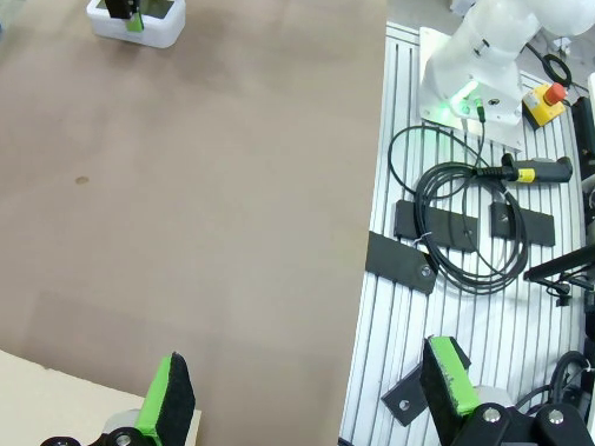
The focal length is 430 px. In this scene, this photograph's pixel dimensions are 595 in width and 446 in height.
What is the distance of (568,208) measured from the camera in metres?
0.75

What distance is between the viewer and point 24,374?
30.2 centimetres

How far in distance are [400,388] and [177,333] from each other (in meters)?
0.35

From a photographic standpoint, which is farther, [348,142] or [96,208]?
[348,142]

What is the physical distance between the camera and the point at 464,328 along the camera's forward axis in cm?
65.5

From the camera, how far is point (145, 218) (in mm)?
477

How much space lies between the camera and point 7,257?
0.43 m

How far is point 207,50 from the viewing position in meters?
0.56

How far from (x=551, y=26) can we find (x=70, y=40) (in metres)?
0.69

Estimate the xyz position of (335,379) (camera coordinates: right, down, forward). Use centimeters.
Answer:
(4.4, 17.6, 45.9)

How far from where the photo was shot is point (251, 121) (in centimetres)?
53.5

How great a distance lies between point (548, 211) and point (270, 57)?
0.60 m

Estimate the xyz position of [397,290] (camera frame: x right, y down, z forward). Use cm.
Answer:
(15.8, 10.5, 65.5)

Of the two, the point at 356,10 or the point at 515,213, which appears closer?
the point at 356,10

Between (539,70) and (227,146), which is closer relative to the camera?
(227,146)

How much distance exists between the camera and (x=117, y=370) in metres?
0.42

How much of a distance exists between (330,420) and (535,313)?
1.534ft
